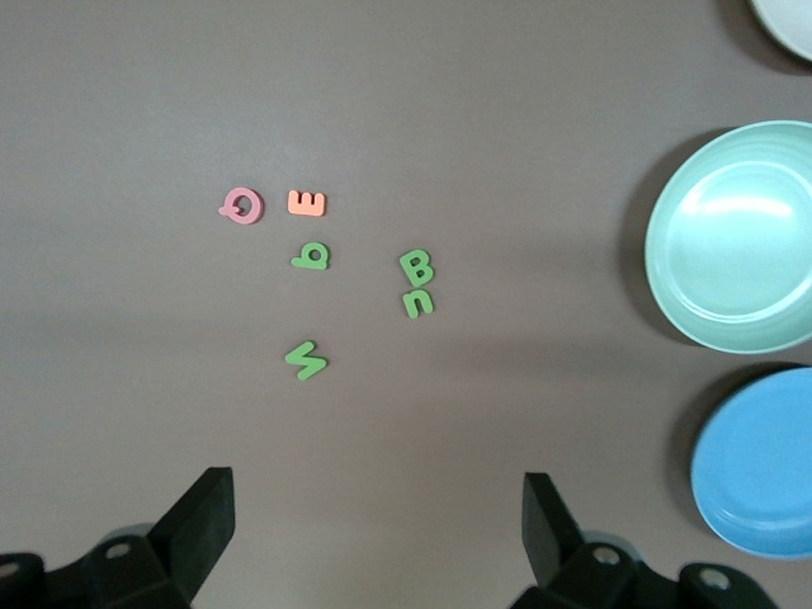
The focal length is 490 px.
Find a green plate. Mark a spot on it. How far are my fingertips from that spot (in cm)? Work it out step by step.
Where the fingertips would meet: pixel (379, 495), depth ≈ 16.4 cm
Green plate: pixel (728, 237), depth ≈ 43.9 cm
Ahead = object depth - fingertip depth = 43.9 - 16.4 = 27.5 cm
Right of the fingertips ≈ 29.7 cm
Down from the fingertips ≈ -12.7 cm
Distance = sqrt(ahead^2 + right^2 + down^2) = sqrt(27.5^2 + 29.7^2 + (-12.7)^2) = 42.4 cm
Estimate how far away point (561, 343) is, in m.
0.472
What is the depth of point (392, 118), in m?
0.432
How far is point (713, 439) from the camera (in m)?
0.471
